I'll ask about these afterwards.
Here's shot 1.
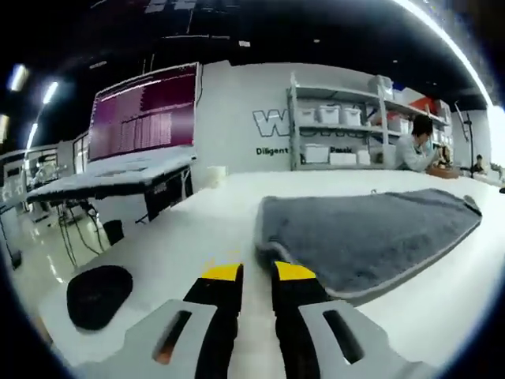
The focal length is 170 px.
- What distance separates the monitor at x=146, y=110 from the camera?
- Close to 31 centimeters.
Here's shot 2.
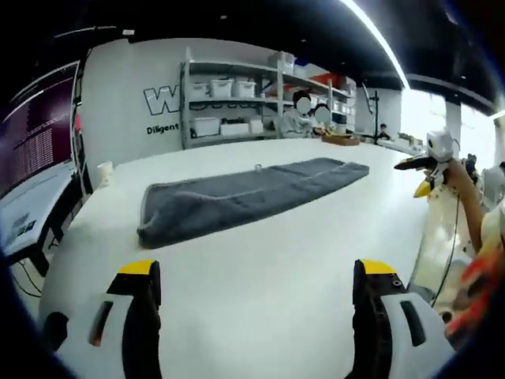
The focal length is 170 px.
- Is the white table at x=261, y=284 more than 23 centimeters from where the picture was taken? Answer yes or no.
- No
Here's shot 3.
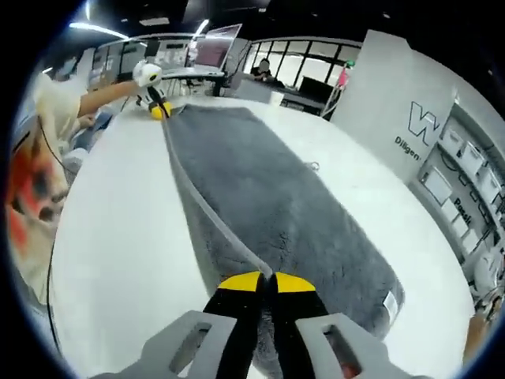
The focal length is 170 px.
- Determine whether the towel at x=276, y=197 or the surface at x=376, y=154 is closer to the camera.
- Closer: the towel at x=276, y=197
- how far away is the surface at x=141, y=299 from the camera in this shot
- Its depth is about 11 centimeters.
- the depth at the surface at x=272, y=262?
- 17 centimeters from the camera.
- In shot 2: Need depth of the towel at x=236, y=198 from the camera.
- Approximately 34 centimeters.
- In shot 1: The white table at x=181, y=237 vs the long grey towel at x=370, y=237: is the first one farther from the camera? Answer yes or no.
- Yes
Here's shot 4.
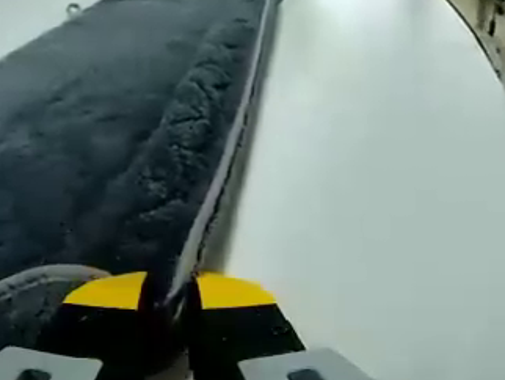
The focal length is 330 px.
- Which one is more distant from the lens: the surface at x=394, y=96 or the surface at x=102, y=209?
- The farther one is the surface at x=394, y=96.
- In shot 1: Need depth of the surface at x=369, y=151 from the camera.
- Roughly 244 centimeters.
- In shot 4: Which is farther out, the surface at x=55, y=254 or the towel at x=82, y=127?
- My answer is the towel at x=82, y=127.
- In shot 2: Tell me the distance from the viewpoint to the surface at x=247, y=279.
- It's roughly 18 centimeters from the lens.
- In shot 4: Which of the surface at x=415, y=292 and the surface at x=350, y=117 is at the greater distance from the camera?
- The surface at x=350, y=117 is further.
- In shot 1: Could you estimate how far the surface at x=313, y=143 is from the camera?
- Depth: 266 centimeters.
